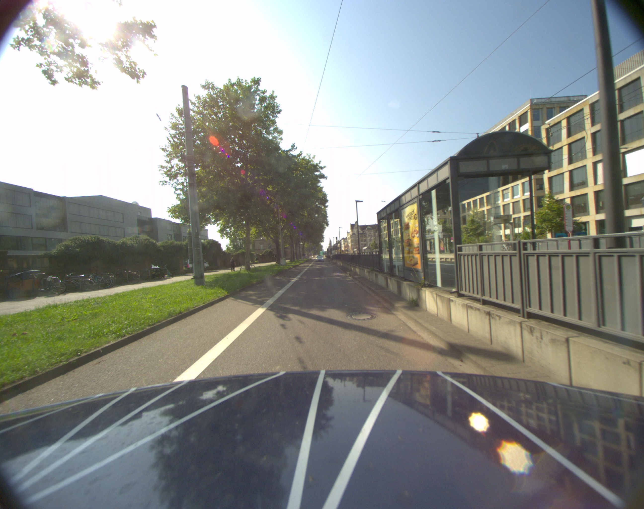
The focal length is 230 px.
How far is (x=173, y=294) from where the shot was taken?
9.76 meters

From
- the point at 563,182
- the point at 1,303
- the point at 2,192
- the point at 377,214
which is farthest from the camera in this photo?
the point at 2,192

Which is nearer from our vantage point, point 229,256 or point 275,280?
point 275,280

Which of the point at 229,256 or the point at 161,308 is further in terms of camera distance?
the point at 229,256

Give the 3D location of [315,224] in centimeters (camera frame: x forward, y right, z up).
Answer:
(4876, -173, 710)

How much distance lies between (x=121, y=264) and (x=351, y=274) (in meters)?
18.0

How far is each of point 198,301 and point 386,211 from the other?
7299 millimetres

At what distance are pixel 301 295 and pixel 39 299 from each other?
1317cm

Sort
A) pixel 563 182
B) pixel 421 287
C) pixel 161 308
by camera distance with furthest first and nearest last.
pixel 563 182
pixel 161 308
pixel 421 287

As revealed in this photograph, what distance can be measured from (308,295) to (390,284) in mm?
3352

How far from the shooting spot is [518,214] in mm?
52356

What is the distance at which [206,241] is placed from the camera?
109 feet

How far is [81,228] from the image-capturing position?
47.6 metres

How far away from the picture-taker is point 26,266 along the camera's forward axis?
12256mm

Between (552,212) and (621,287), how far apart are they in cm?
3686

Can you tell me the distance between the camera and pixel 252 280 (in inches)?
557

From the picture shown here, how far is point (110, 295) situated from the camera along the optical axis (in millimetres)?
11379

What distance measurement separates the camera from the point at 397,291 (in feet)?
23.3

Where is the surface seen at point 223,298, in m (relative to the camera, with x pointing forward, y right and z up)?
(8.67, -3.81, -1.61)

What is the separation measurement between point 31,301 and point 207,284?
289 inches

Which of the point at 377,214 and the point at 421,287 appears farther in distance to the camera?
the point at 377,214

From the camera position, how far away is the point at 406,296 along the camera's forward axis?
628 centimetres

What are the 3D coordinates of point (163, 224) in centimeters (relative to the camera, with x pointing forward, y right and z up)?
(7276, -5130, 1035)
